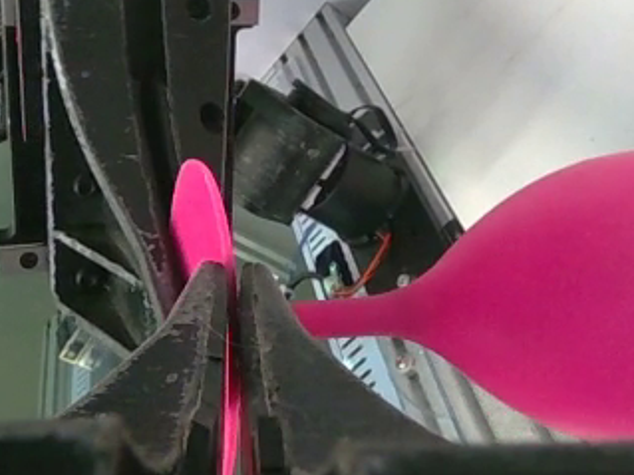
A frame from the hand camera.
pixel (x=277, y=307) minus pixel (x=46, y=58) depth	-9.2 centimetres.
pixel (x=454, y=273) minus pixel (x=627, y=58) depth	-29.3 centimetres.
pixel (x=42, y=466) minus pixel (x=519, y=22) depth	-53.7 centimetres.
